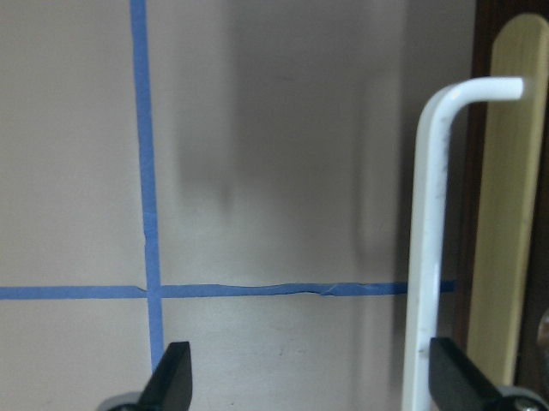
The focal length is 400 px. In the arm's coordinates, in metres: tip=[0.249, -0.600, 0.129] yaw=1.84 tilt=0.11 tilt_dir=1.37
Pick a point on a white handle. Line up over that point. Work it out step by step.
White handle: at (426, 258)
Going straight down, the gripper lands at: (275, 252)
Offset right in the image: about 0.055 m
Offset up in the image: about 0.031 m
Image right, in the arm's axes = (cos(yaw), sin(yaw)) = (cos(1.84), sin(1.84)) = (-0.266, 0.964)
Image up, in the arm's axes = (-sin(yaw), cos(yaw)) = (-0.964, -0.266)
Move = offset right * image right + offset up * image up = 0.055 * (-0.266, 0.964) + 0.031 * (-0.964, -0.266) = (-0.045, 0.045) m
New position = tip + move = (0.249, -0.600) + (-0.045, 0.045) = (0.204, -0.555) m
Distance to move = sqrt((-0.045)^2 + 0.045^2) = 0.064 m
Lined up before the move (within 0.02 m)? 0.064 >= 0.02, so no
